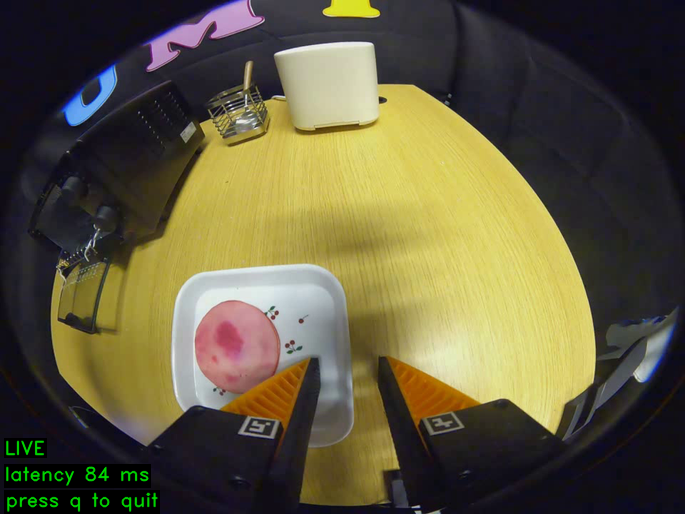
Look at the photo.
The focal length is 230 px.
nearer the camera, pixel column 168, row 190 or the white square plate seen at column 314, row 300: the white square plate seen at column 314, row 300
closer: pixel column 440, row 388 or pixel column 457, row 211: pixel column 440, row 388
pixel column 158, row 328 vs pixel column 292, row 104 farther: pixel column 292, row 104
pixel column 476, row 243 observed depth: 20 cm
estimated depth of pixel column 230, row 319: 18 cm
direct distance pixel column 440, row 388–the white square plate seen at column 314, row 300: 12 cm
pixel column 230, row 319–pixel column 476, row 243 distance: 24 cm
